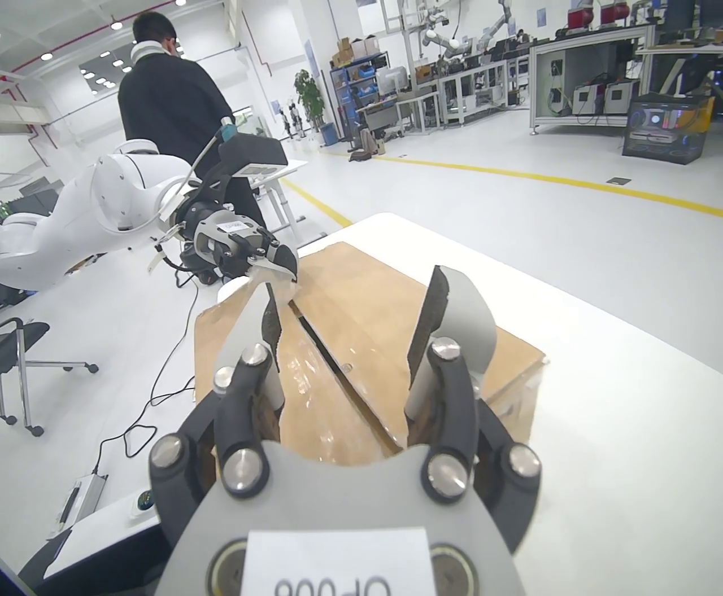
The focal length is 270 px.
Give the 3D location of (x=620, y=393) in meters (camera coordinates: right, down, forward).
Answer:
(0.298, 0.116, 0.274)

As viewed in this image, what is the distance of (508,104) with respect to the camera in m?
4.087

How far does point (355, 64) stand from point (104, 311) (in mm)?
5725

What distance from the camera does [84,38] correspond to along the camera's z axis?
175.87 inches

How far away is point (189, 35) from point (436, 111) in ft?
18.463

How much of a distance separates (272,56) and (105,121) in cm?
378.7

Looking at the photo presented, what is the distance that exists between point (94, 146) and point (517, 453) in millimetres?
8290

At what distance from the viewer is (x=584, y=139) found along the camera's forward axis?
2.385 meters

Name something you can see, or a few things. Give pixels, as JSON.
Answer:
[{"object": "chair", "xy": [33, 332]}]

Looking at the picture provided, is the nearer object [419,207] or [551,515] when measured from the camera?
[551,515]

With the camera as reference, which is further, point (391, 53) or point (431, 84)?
point (391, 53)

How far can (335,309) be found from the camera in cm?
27.5

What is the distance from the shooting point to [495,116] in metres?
3.916

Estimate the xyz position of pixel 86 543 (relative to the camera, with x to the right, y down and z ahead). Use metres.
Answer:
(-0.627, 0.605, 0.554)

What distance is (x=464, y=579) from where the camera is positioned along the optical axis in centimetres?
4.7

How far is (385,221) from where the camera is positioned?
0.827 metres

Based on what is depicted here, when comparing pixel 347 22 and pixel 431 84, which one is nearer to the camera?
pixel 431 84

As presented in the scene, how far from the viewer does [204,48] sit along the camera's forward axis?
5599 mm
